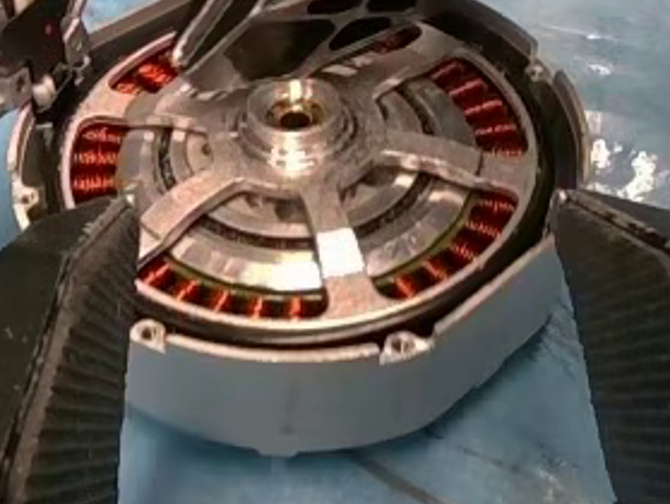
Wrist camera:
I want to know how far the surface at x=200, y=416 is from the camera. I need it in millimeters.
Its depth is about 130 millimeters.
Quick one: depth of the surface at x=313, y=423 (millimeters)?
128 millimeters or so.
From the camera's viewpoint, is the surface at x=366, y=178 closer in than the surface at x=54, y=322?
no
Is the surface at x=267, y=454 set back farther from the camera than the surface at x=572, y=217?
yes
